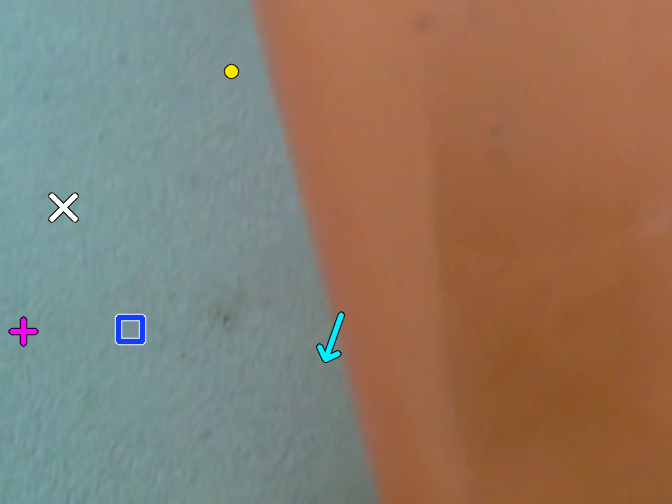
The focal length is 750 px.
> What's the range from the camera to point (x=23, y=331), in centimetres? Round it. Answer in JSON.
{"value_cm": 11}
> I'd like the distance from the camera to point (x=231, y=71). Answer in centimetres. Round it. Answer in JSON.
{"value_cm": 11}
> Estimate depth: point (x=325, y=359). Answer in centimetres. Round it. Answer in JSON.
{"value_cm": 11}
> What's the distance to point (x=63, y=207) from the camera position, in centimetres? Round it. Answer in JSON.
{"value_cm": 11}
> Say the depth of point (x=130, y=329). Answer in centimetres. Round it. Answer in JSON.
{"value_cm": 11}
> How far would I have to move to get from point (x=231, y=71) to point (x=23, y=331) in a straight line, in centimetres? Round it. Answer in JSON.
{"value_cm": 5}
